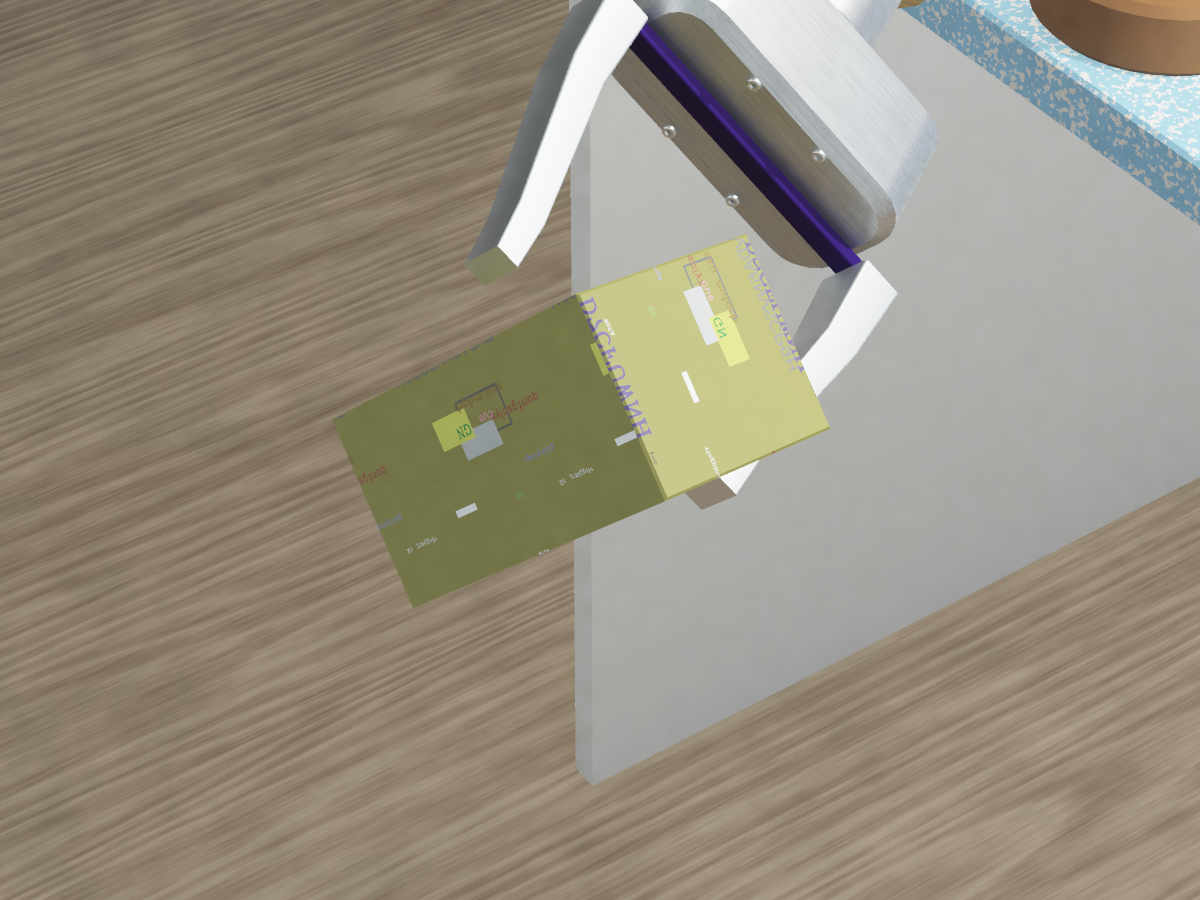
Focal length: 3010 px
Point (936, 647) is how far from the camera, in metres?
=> 2.11
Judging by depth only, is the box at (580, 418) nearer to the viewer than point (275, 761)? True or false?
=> True.
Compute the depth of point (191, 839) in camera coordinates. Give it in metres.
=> 1.98
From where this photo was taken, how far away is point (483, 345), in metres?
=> 0.90
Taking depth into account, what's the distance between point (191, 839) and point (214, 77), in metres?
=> 0.89
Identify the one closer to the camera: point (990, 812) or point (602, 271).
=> point (602, 271)
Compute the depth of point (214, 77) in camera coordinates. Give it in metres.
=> 2.64
